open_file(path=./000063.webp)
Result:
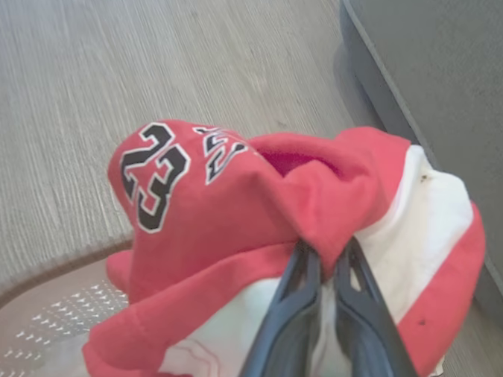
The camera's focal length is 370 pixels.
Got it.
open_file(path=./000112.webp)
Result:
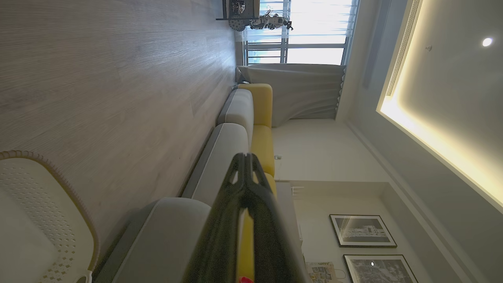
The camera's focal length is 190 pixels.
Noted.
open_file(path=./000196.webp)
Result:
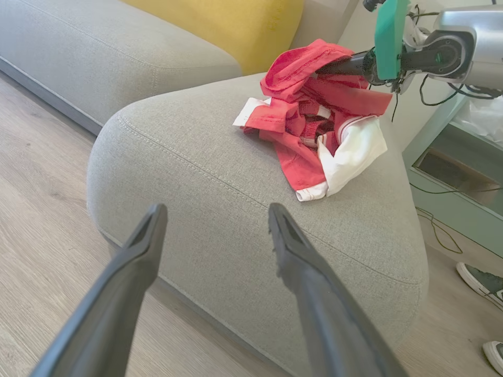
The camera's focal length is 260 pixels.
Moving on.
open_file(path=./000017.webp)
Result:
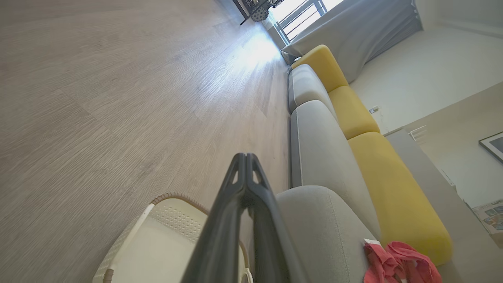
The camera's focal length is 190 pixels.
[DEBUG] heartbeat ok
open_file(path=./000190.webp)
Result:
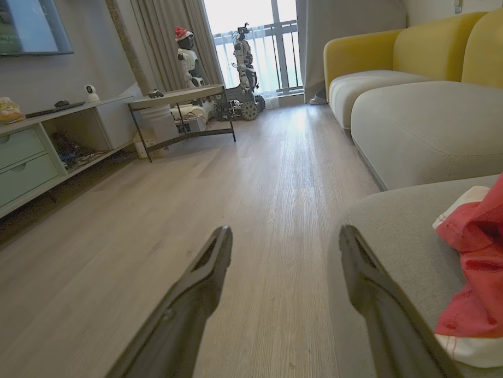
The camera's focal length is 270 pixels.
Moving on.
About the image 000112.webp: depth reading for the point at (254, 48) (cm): 368
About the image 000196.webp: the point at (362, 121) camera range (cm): 37
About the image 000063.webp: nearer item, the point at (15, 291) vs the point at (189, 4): point at (15, 291)
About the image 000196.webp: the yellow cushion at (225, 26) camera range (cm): 101
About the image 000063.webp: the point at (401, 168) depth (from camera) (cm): 12
